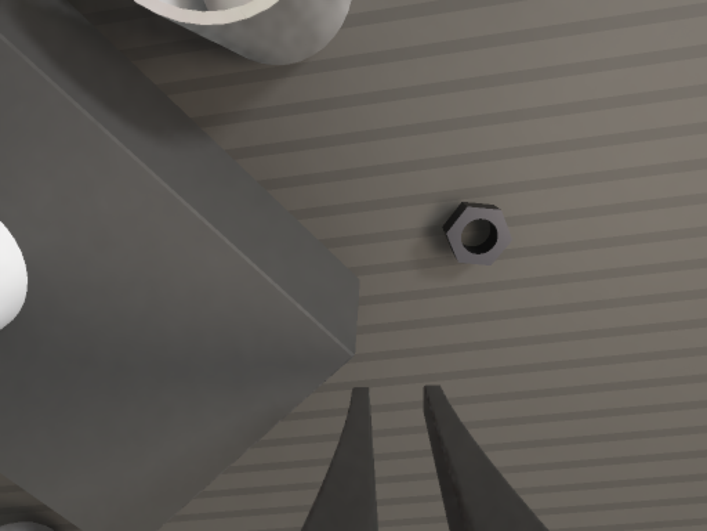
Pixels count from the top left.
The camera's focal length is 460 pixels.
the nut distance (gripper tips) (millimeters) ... 103
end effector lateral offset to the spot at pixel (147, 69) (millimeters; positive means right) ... -103
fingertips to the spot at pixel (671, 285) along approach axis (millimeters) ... 93
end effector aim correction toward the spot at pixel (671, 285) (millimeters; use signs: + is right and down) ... 142, 0
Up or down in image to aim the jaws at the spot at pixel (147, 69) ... up
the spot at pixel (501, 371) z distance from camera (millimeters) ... 242
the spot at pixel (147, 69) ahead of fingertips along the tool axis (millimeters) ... 103
